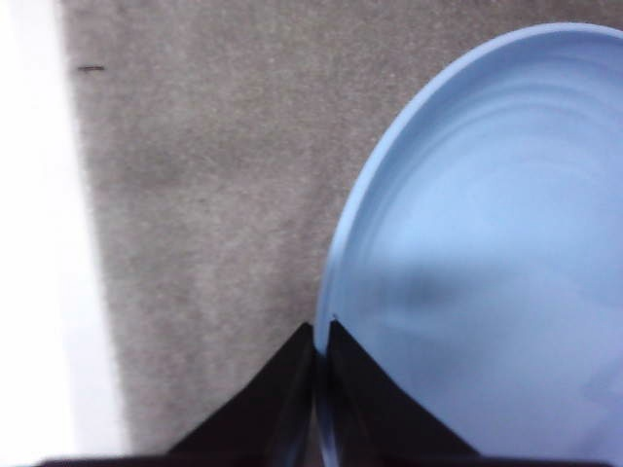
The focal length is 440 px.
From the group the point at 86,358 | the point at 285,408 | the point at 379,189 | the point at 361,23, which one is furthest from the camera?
the point at 361,23

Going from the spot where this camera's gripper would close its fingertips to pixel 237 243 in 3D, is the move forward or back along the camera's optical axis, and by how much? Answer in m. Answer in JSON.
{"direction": "forward", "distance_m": 0.031}

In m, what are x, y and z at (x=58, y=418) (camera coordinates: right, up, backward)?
(-0.084, -0.060, -0.142)

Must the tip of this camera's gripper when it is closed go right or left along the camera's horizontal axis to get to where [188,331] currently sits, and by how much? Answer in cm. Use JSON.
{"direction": "left", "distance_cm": 4.6}

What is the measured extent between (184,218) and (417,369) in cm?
9.1

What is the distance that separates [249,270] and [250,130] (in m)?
0.050

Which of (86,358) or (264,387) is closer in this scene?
(264,387)

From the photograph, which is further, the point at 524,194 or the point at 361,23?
the point at 361,23

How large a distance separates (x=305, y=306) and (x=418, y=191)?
0.192 feet

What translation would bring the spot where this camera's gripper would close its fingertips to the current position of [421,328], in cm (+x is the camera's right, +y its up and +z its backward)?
(3.1, 0.0, -1.2)

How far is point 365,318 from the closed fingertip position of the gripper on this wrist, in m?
0.013

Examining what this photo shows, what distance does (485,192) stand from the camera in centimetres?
14.0

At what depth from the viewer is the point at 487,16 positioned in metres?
0.175

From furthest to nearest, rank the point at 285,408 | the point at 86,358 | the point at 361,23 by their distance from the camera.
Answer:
the point at 361,23 → the point at 86,358 → the point at 285,408

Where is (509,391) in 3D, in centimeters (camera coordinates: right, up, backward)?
(6.2, -5.2, -14.4)

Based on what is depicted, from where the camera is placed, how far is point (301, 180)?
159 mm

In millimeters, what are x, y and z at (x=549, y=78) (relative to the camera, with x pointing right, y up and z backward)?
(71, 48, -136)

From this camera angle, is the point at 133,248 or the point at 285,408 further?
the point at 133,248

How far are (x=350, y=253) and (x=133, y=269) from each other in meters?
0.076

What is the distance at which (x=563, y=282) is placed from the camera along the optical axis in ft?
0.492

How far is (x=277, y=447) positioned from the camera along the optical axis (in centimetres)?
7.3

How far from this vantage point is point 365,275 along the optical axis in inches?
4.94

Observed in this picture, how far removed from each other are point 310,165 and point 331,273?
0.066m

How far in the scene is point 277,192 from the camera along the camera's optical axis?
0.158 m

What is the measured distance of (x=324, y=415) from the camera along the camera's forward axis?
102 mm

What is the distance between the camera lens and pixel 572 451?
0.151 meters

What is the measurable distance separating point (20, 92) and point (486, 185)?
154mm
